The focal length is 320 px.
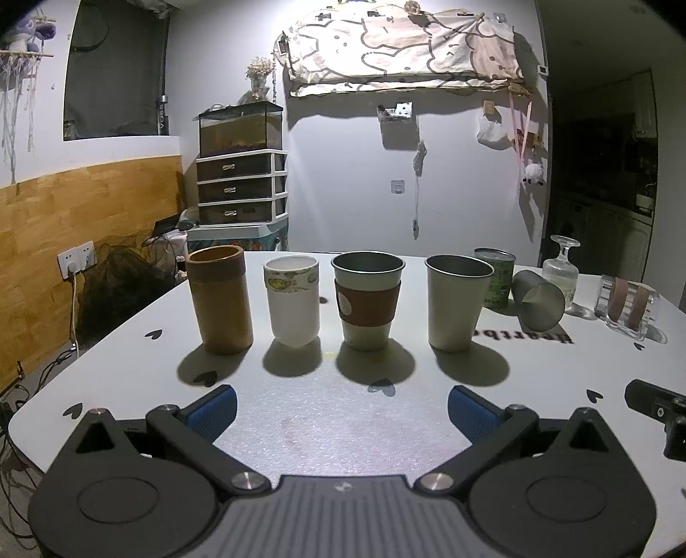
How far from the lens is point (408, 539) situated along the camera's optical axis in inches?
1.73

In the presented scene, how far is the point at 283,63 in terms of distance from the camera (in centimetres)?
104.0

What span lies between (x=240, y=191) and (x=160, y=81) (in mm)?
887

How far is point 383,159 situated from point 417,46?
54.2cm

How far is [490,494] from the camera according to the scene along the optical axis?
52 millimetres

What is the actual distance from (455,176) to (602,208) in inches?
70.79

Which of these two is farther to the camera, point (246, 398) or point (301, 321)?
point (301, 321)

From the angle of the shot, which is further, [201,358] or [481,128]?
[481,128]

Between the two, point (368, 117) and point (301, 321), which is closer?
point (301, 321)

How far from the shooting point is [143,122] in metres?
1.079

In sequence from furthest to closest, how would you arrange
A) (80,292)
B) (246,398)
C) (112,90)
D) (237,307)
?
(112,90)
(80,292)
(237,307)
(246,398)

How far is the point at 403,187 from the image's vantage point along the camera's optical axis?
4.074 ft

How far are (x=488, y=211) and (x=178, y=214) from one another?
1401 millimetres

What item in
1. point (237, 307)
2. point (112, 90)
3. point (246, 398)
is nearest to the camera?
point (246, 398)

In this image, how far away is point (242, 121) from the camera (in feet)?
3.436

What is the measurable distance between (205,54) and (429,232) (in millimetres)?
1407

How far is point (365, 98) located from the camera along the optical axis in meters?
1.086

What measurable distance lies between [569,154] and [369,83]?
2473mm

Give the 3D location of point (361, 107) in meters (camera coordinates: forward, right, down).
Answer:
(1.111, 0.074, -0.839)

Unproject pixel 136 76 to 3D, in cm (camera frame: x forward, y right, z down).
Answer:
(93.4, -95.9, -109.8)

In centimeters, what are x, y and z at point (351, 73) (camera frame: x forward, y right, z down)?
(101.6, 3.3, -96.0)

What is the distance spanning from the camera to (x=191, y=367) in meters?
0.350

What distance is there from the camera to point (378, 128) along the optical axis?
45.05 inches
